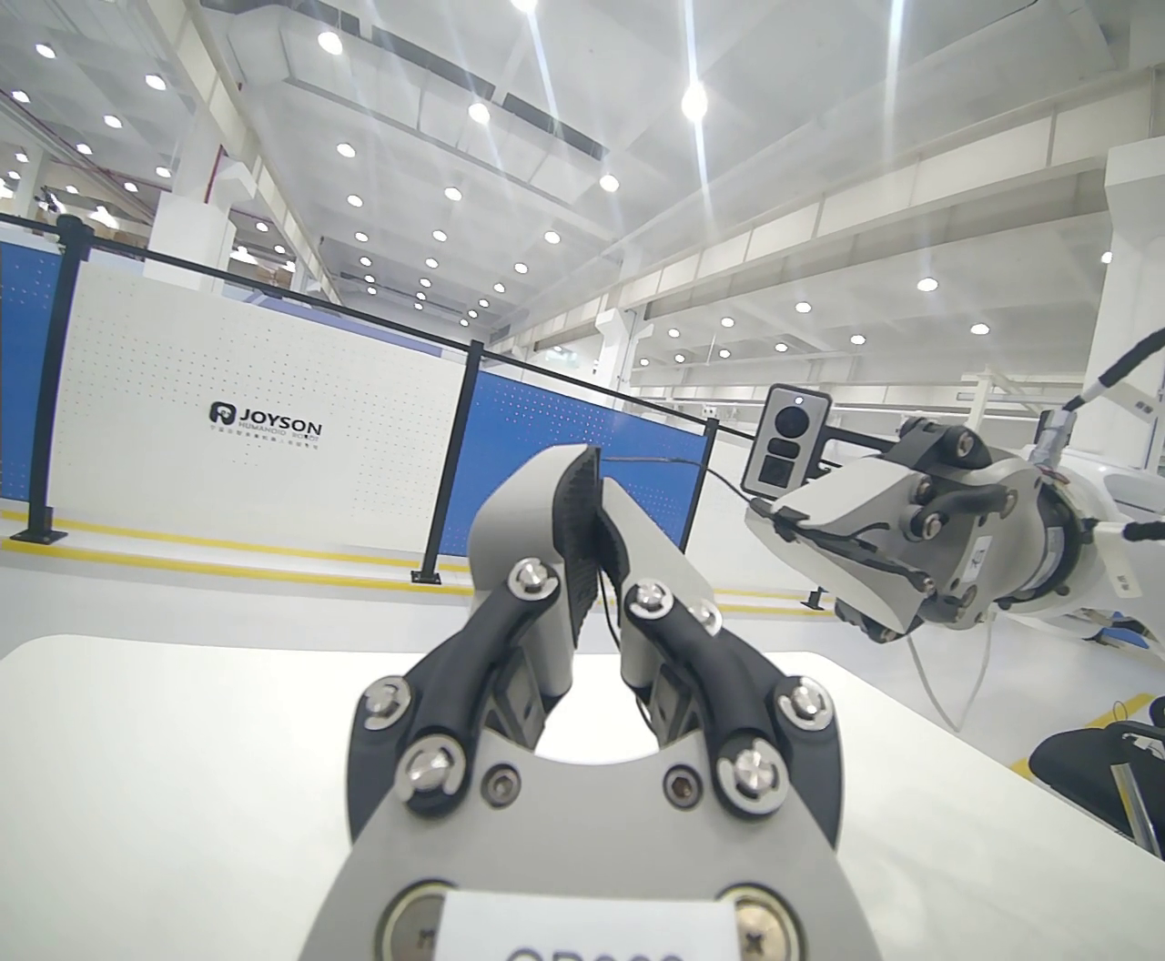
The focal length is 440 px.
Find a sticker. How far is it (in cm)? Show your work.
Location: (980, 549)
Edges: (966, 584), (987, 535)
Size in pixels = √((987 - 966)² + (584 - 535)²) = 53 px
Physical size ≈ 1.9 cm
Depth = focal length × physical size / size in pixels = 440 × 1.9 / 53 = 15.8 cm
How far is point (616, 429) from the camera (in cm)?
241.5
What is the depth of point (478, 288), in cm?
694.2
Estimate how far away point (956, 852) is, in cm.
34.2
